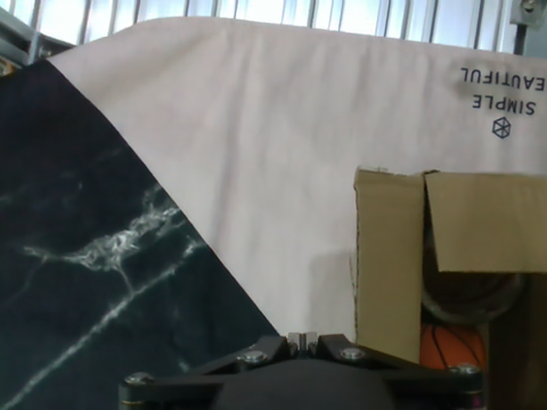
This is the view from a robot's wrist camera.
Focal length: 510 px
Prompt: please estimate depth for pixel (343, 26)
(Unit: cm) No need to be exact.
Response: From the viewpoint of this photo, pixel (343, 26) is 43 centimeters away.

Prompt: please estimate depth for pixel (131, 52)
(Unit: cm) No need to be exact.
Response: From the viewpoint of this photo, pixel (131, 52) is 40 centimeters away.

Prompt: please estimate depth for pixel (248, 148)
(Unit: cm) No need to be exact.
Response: From the viewpoint of this photo, pixel (248, 148) is 42 centimeters away.

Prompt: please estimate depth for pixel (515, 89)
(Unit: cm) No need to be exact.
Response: From the viewpoint of this photo, pixel (515, 89) is 42 centimeters away.

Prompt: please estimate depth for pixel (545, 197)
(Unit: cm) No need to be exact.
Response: From the viewpoint of this photo, pixel (545, 197) is 28 centimeters away.

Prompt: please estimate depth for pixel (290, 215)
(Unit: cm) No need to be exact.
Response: From the viewpoint of this photo, pixel (290, 215) is 42 centimeters away.

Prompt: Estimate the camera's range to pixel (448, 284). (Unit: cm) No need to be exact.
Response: The distance between the lens and pixel (448, 284) is 39 centimeters.

